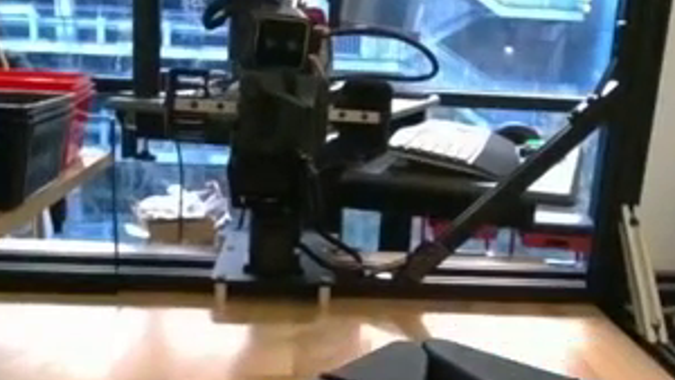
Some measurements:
Input: Find the depth of the point at x=464, y=174. A rough figure will do.
Output: 1187 mm
Input: Any idea how far the point at x=550, y=347 is from the point at x=464, y=174? A rough figure will do.
Output: 531 mm
Input: From this vantage point, how far off is the point at x=311, y=142? A rough figure will do.
Output: 599 mm
Input: Does the point at x=439, y=187 appear deeper in the image than the point at x=399, y=279?
Output: Yes
Input: From where this photo was taken, how far away is the point at x=662, y=3? A rough figure will do.
Output: 772 mm
Input: Find the distance between the point at x=511, y=50 and the camera. A rough figure will do.
Output: 3381 mm
Input: What's the distance between the point at x=511, y=50 and the point at x=399, y=279? A rough figure will do.
Output: 2775 mm
Input: Under 490 mm from the camera, the point at x=550, y=347?
Output: No
